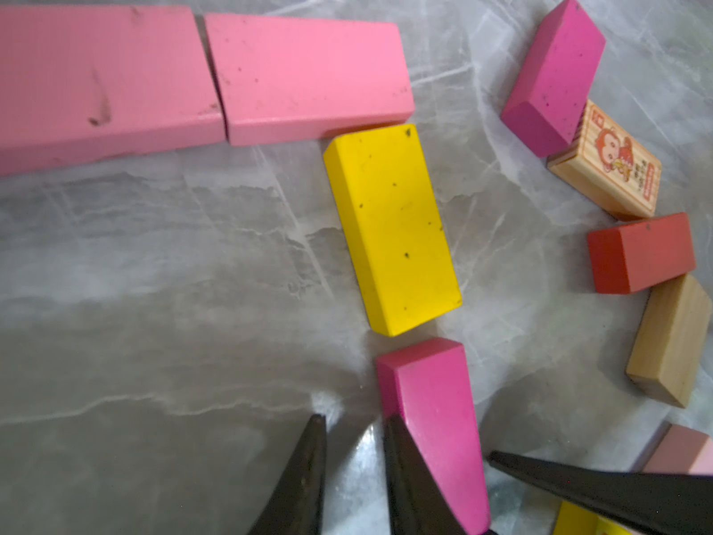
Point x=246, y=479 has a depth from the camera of 91 mm.
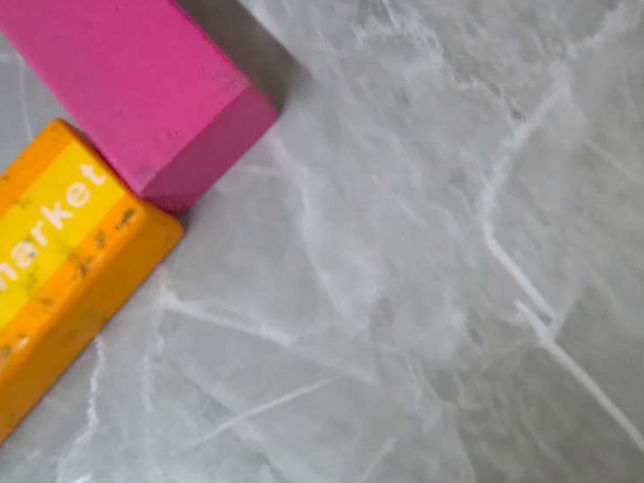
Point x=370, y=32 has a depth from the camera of 128 mm.
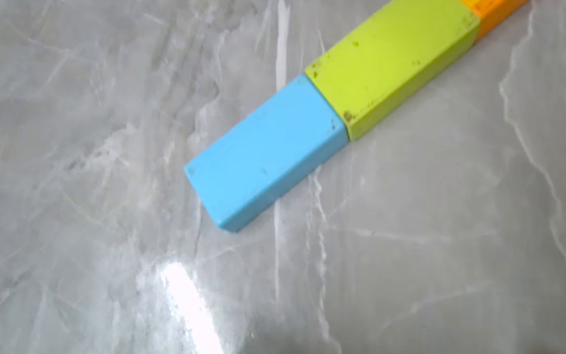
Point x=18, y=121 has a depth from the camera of 189 mm.
